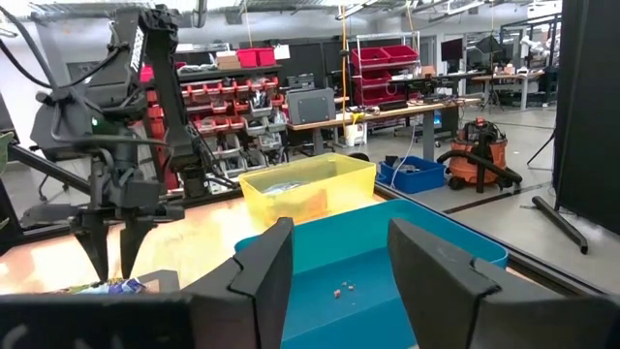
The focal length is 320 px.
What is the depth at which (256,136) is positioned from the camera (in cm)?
237.1

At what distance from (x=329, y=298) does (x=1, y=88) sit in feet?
17.614

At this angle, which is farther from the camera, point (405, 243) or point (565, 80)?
point (565, 80)

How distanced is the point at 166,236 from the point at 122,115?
25.7 cm

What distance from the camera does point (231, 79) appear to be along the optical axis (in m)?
2.301

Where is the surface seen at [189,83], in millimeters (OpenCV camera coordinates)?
(-874, -660, 2248)

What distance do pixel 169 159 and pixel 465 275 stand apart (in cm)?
71.3

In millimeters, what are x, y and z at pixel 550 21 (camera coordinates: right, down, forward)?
(3349, -2150, 4343)

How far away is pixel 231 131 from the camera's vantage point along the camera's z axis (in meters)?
2.323

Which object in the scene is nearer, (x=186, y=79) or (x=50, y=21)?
(x=186, y=79)

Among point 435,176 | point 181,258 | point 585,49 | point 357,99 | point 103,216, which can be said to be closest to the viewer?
point 103,216

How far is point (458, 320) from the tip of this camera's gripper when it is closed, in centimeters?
5.0

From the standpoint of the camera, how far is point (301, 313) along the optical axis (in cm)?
35.3

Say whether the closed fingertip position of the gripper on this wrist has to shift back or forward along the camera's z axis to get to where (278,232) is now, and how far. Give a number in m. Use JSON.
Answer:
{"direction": "back", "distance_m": 0.019}

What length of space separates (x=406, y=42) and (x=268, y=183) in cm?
459.2

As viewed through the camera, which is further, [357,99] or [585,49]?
[357,99]

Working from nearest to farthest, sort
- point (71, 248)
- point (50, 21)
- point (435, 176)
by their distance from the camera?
point (71, 248), point (435, 176), point (50, 21)

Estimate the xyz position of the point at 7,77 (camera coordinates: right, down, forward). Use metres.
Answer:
(-3.780, -1.227, 3.878)

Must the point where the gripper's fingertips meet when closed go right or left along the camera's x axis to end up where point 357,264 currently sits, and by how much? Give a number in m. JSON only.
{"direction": "right", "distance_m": 0.054}

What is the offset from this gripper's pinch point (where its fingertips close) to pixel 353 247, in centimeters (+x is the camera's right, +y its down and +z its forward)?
(5.0, 8.5, 34.5)

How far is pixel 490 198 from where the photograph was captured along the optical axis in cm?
258.2

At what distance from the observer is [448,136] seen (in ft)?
13.010

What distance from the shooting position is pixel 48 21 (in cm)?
407.7

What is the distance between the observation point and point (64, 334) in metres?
0.036

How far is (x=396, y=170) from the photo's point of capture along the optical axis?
2880 millimetres

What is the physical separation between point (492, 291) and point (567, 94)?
8.633 ft

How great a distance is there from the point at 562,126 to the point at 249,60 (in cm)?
224.4
